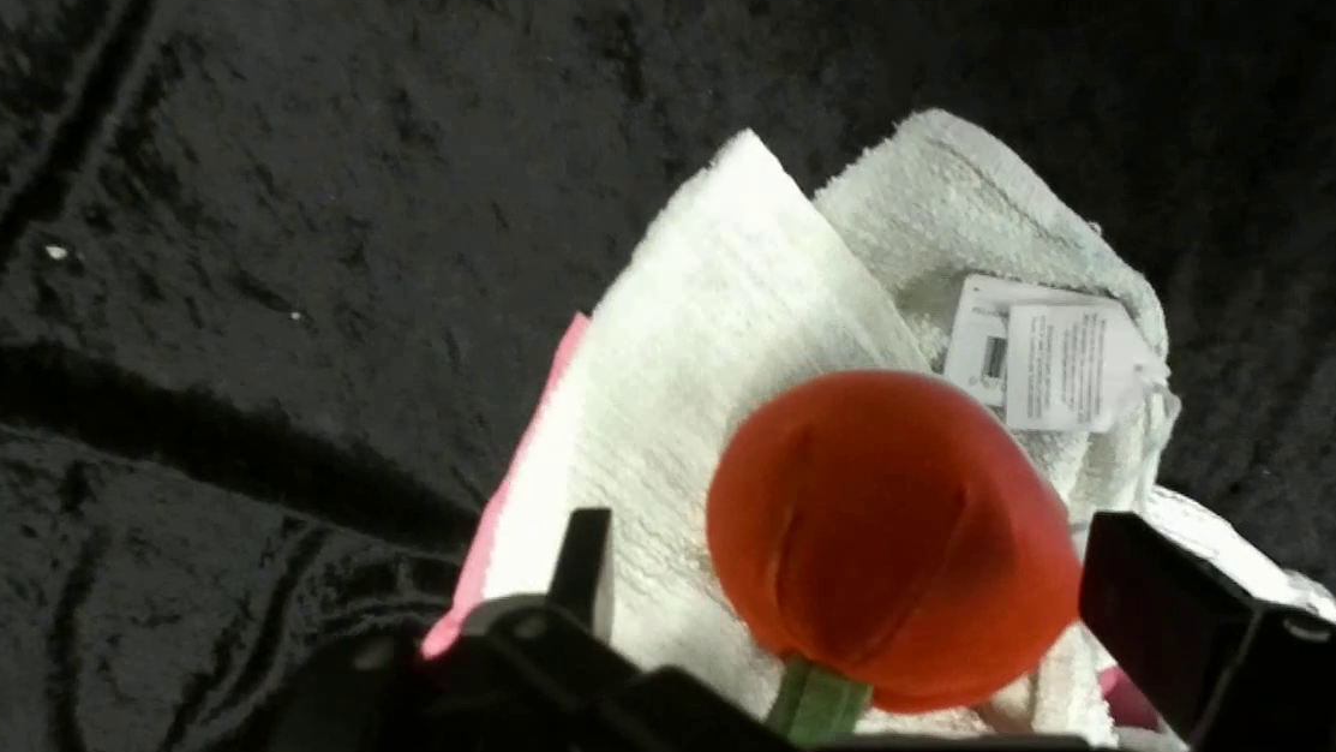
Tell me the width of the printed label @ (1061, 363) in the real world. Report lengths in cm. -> 5.3 cm
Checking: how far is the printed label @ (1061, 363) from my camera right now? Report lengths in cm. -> 23.1 cm
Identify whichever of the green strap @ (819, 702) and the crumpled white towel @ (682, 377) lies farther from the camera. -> The crumpled white towel
